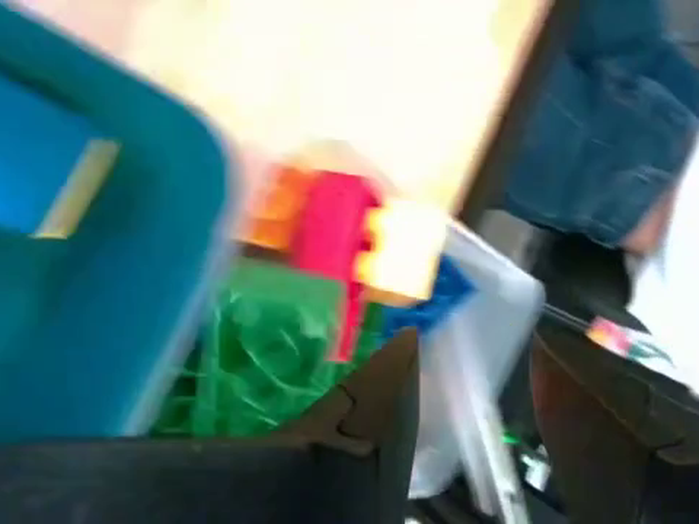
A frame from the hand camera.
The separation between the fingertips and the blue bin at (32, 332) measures 13.9 centimetres.
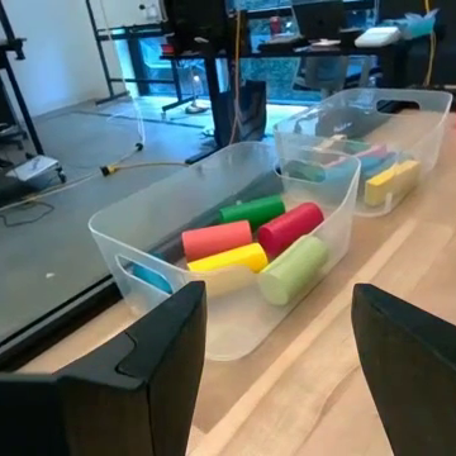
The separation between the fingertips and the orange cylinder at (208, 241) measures 25.1 centimetres.
